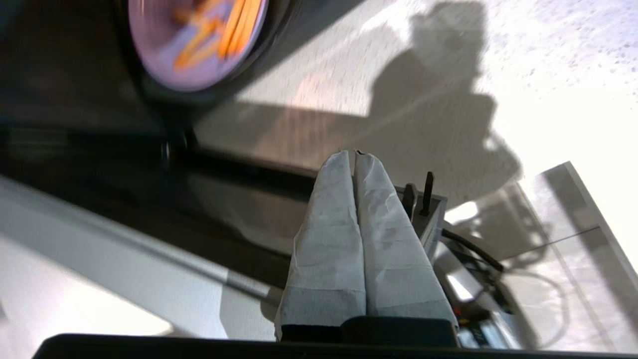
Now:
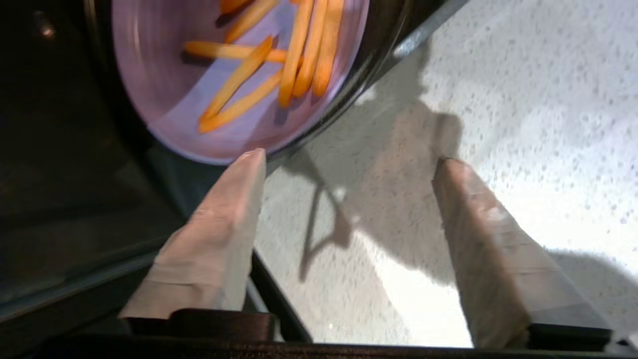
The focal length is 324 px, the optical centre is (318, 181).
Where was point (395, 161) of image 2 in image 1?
[294, 107]
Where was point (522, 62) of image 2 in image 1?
[371, 56]
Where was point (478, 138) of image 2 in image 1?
[341, 99]
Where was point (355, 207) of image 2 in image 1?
[267, 133]
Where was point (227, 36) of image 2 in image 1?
[199, 7]
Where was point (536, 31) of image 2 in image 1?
[381, 39]
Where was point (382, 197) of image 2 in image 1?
[283, 129]
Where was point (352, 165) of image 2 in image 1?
[269, 106]
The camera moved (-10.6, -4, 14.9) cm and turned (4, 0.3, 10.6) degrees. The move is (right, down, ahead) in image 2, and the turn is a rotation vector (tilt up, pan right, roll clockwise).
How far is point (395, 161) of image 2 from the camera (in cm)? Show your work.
In image 1: (294, 107)
Lens distortion: small
With the camera's turn undone = (294, 107) rotated by (-4, -0.3, -10.6) degrees = (282, 136)
Parallax in x = 282 - 395 = -113 px
Pixels from centre = 282 - 318 = -36 px
Depth = (focal length * move right - pixels from centre * move ahead) / parallax = (324 * (-10.6) - (-36) * 14.9) / (-113) = (-3434.4 - (-536.4)) / (-113) = -2898 / (-113) = 25.6 cm
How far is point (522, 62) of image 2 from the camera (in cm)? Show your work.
In image 1: (371, 56)
Lens distortion: small
With the camera's turn undone = (371, 56) rotated by (-4, -0.3, -10.6) degrees = (347, 74)
Parallax in x = 347 - 522 = -175 px
Pixels from centre = 347 - 318 = 29 px
Depth = (focal length * move right - pixels from centre * move ahead) / parallax = (324 * (-10.6) - 29 * 14.9) / (-175) = (-3434.4 - 432.1) / (-175) = -3866.5 / (-175) = 22.1 cm
